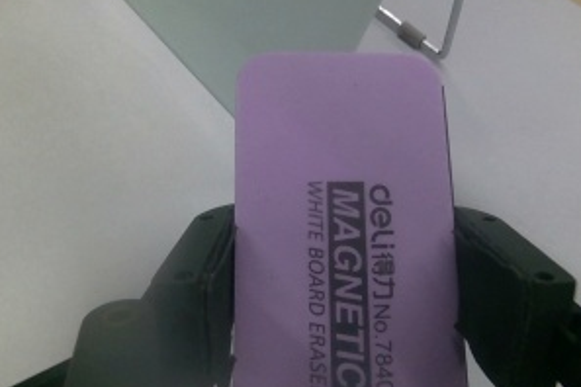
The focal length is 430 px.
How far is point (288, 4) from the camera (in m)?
0.185
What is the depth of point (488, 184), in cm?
22.2
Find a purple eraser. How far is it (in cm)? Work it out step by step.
Pixel: (349, 372)
Endpoints: (237, 249), (452, 249)
Apparent size = 452 - 237 = 215 px
Actual size ~ 4.4 cm
Depth = focal length * actual size / apparent size = 430 * 4.4 / 215 = 8.8 cm
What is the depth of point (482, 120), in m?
0.250
